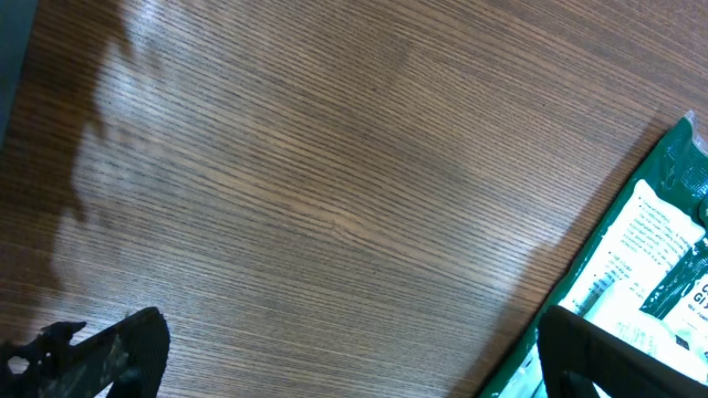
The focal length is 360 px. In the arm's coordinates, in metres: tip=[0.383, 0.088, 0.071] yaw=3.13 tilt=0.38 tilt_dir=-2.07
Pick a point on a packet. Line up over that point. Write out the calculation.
Packet: pixel (645, 248)
Going straight down, the gripper lands at: (322, 248)
Error right in the image ≈ 0.182 m
Error up in the image ≈ -0.005 m
Image right, in the arm's axes = (cos(yaw), sin(yaw)) = (cos(3.13), sin(3.13)) = (-1.000, 0.012)
Image up, in the arm's axes = (-sin(yaw), cos(yaw)) = (-0.012, -1.000)
Move = error right × image right + error up × image up = 0.182 × (-1.000, 0.012) + (-0.005) × (-0.012, -1.000) = (-0.182, 0.007) m
Goal = tip + move = (0.383, 0.088) + (-0.182, 0.007) = (0.201, 0.095) m
Distance to move = √((-0.182)² + 0.007²) = 0.182 m
Lined up to begin with (within 0.02 m)? 0.182 ≥ 0.02, so no
